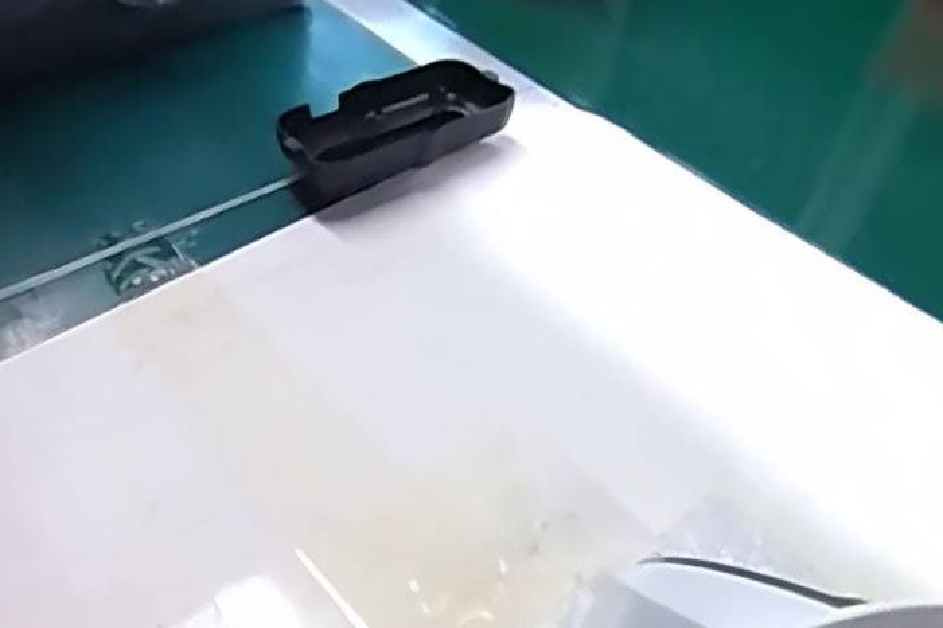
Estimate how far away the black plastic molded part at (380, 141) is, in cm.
45.0
